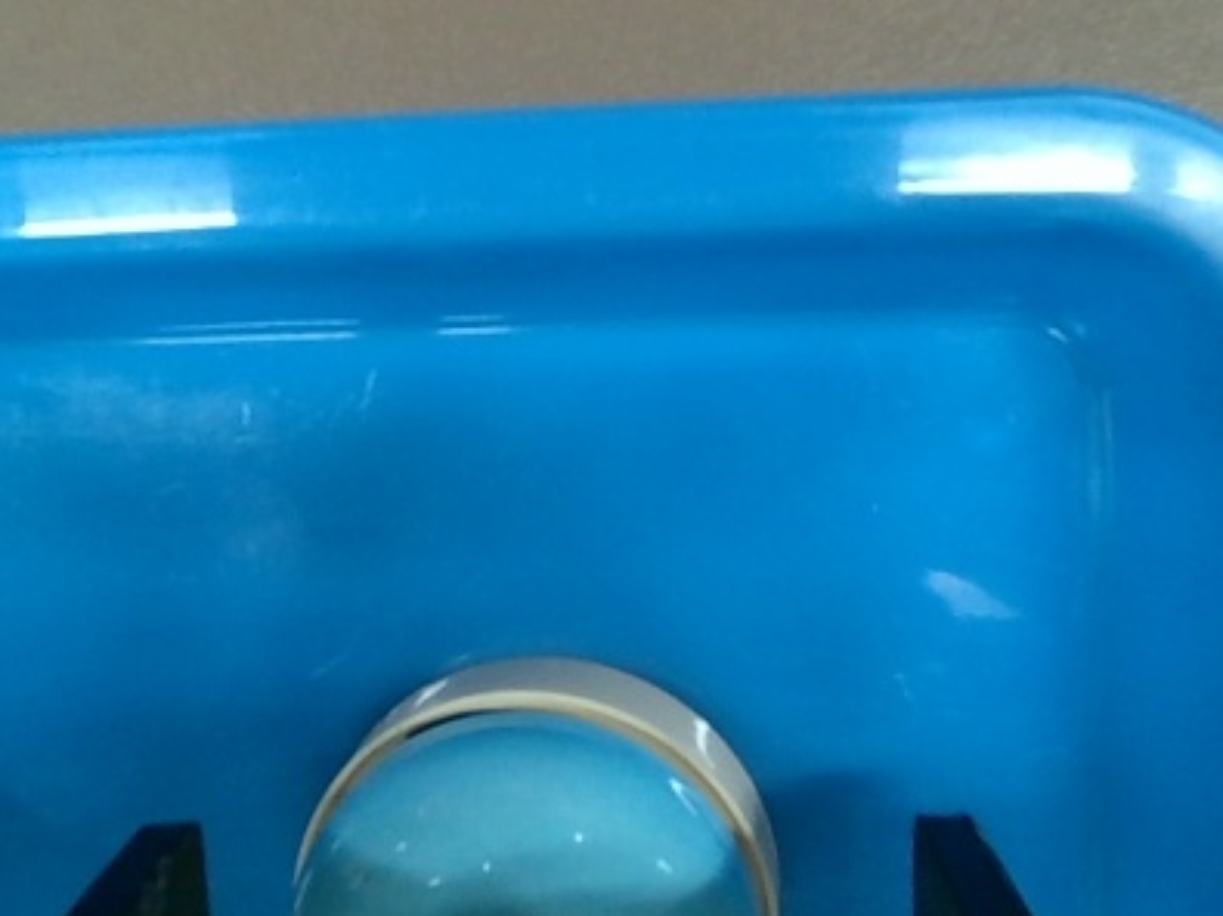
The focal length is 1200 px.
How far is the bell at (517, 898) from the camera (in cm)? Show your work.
Physical size ≈ 5.8 cm
Edge pixels: (295, 898), (778, 898)
Apparent size = 778 − 295 = 483 px
Depth = focal length × physical size / apparent size = 1200 × 5.8 / 483 = 14.4 cm
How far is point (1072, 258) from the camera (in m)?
0.134
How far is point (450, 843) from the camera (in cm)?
13.7
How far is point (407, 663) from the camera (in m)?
0.167
